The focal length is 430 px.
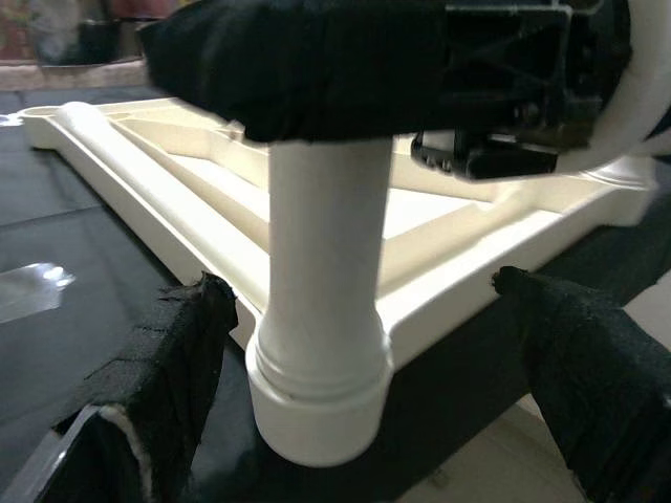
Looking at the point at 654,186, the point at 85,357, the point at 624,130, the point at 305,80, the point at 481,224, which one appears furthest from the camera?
the point at 654,186

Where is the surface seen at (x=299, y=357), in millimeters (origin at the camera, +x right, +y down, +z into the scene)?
(-13, 35, 141)

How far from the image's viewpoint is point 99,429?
0.057m

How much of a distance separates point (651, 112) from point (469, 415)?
0.215 meters

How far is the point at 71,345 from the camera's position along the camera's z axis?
22.1 cm

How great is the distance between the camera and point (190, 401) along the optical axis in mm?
76

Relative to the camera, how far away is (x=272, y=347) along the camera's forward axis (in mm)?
146

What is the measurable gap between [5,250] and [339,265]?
0.291 meters

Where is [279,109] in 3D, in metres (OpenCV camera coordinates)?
(-0.010, -0.024, 0.072)

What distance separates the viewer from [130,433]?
0.059 m

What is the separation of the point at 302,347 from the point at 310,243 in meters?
0.041

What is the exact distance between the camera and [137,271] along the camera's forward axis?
27.9 centimetres

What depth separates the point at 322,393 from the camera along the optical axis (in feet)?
0.472

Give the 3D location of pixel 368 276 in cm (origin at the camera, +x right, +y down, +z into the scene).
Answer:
(0.9, 0.7, 12.9)

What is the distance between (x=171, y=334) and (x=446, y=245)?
0.636 feet

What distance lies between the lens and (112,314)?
24.2 cm

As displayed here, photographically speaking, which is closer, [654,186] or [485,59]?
[485,59]

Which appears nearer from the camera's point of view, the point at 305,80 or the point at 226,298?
the point at 305,80

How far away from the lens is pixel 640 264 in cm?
36.8

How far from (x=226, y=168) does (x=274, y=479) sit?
0.326 m

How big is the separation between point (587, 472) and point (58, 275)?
0.302 m

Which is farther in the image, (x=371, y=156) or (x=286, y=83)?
(x=371, y=156)

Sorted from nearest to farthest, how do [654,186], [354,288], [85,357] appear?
[354,288], [85,357], [654,186]
